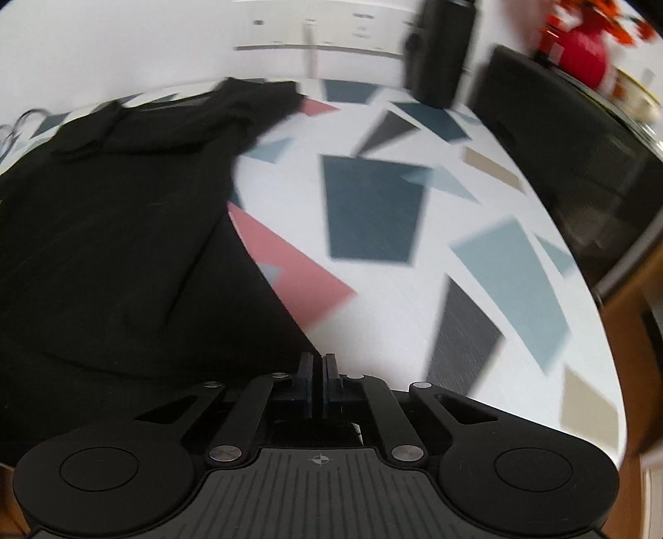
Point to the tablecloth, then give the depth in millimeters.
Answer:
(373, 216), 259 millimeters

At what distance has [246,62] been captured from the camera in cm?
42.3

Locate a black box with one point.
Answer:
(580, 166)

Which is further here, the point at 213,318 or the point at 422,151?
the point at 422,151

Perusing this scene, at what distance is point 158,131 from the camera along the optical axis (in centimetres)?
30.2

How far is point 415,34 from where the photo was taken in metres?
0.369

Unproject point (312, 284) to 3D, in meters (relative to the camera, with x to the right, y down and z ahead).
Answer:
(-0.003, -0.004, 0.216)

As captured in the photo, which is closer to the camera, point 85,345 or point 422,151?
point 85,345

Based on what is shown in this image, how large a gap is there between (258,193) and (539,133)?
1.212ft

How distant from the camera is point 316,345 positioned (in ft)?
0.625

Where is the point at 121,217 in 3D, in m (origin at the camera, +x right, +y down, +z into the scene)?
(-0.175, -0.066, 0.234)

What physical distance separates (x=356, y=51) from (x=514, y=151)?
30.7 centimetres

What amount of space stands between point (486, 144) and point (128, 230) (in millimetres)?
461

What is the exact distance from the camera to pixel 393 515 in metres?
0.041

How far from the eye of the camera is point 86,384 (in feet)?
0.457

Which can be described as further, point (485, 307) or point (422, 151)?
point (422, 151)

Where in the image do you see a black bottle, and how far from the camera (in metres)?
(441, 50), 0.338 metres

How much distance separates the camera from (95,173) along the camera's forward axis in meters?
0.268

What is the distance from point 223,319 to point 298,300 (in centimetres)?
5.6

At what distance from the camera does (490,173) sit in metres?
0.325
